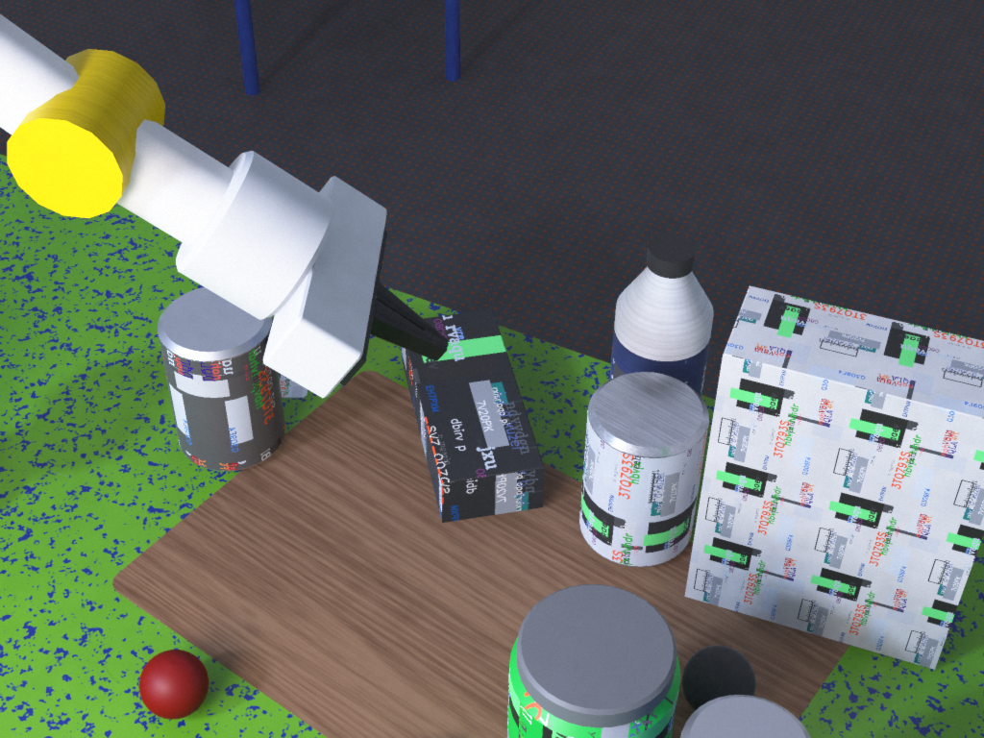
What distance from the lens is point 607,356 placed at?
225.0cm

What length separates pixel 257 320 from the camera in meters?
0.957

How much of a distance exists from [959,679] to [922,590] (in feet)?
0.253

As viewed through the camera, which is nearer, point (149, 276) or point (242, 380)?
point (242, 380)

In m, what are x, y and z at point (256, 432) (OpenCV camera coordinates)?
(-0.158, 0.043, 0.990)

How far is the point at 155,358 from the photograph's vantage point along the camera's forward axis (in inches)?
43.00

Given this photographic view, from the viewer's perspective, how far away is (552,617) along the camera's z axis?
0.769m

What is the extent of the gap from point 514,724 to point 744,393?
0.709 ft

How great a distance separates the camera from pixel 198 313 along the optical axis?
3.155 feet

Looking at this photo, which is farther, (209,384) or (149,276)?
(149,276)

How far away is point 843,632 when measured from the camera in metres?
0.902

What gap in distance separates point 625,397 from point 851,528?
158 millimetres

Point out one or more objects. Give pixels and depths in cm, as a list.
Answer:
- box (843, 476): 81.8 cm
- ball (174, 684): 84.0 cm

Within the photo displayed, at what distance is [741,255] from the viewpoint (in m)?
2.434

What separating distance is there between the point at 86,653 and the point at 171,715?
0.282ft

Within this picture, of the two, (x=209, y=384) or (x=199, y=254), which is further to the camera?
(x=209, y=384)

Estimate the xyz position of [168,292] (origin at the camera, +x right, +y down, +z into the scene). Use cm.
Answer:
(-25.1, -5.9, 114.8)

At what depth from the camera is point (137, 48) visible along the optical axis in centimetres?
289.0
